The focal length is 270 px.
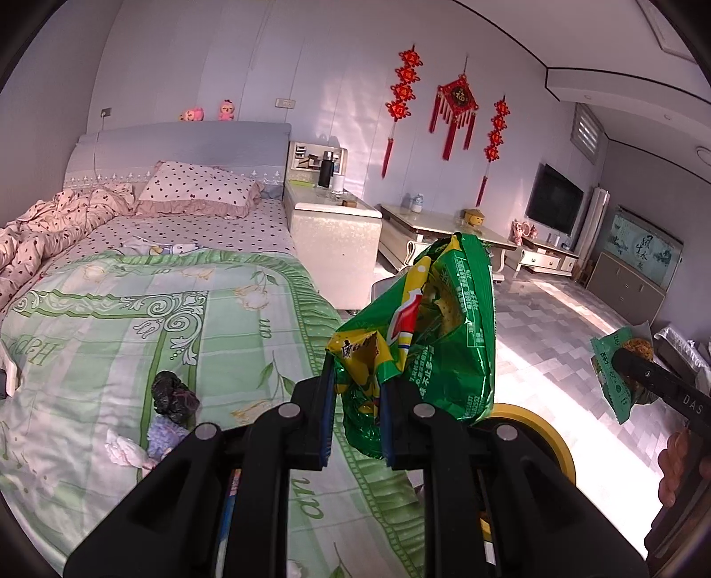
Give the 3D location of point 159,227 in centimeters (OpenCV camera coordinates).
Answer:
(-101.9, -31.7, 111.4)

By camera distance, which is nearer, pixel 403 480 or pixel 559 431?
pixel 403 480

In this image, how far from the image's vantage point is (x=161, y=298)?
0.564 metres

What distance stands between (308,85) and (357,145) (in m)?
0.717

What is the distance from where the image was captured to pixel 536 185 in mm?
2997

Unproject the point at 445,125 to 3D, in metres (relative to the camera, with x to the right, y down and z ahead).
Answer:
(0.893, -1.649, 2.294)

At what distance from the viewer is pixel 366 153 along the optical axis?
7.402 feet

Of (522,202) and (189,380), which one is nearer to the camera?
(189,380)

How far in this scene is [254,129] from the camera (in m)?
1.725

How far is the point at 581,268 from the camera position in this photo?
3709 mm

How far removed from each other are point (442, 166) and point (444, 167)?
20 millimetres

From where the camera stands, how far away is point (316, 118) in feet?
6.485

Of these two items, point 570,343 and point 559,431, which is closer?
point 559,431

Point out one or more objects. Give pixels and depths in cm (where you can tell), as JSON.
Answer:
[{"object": "green bedspread", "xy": [111, 311]}, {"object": "black crumpled bag", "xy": [173, 396], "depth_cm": 31.6}, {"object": "white bedside cabinet", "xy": [333, 240], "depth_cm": 132.8}]

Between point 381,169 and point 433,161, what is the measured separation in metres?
0.574

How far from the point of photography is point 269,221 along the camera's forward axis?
4.402ft

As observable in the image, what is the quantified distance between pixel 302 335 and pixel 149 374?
32.6 centimetres

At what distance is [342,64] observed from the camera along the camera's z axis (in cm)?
175.8
